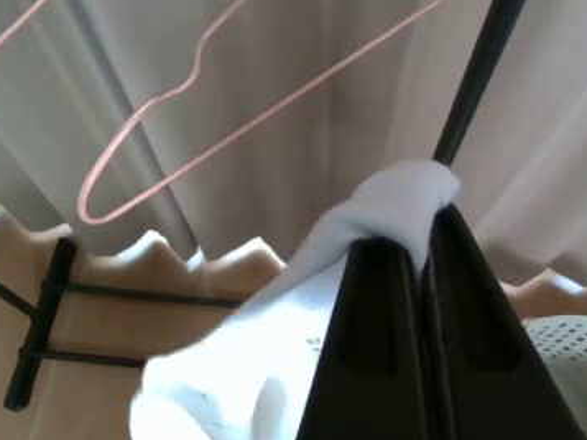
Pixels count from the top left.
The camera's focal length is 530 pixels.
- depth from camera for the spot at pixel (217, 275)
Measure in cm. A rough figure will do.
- I'd say 138 cm.
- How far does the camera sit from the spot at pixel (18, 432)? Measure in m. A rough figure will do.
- Roughly 1.23 m from the viewpoint.
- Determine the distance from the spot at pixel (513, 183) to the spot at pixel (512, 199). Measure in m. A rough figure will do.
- My estimate is 0.08 m.
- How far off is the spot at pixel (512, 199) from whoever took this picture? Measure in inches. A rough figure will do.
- It's about 37 in away.
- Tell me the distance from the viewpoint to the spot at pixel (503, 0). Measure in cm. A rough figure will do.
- 31 cm, roughly.
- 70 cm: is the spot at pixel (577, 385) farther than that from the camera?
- Yes
